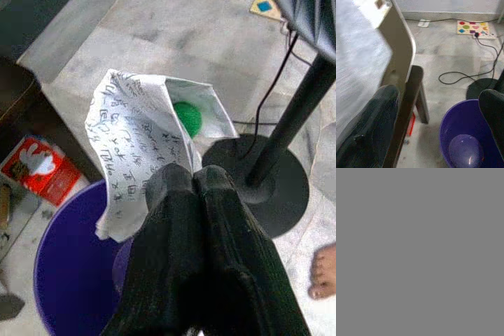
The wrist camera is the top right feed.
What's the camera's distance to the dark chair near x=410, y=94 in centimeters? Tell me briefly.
Looking through the camera, the dark chair near x=410, y=94 is about 41.7cm away.
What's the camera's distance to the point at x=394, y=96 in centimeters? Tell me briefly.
Looking through the camera, the point at x=394, y=96 is about 8.9cm away.
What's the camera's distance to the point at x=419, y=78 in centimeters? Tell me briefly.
Looking through the camera, the point at x=419, y=78 is about 44.4cm away.
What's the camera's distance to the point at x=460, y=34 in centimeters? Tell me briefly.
Looking through the camera, the point at x=460, y=34 is about 115.7cm away.
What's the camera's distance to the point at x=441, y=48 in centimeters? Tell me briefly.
Looking through the camera, the point at x=441, y=48 is about 110.5cm away.
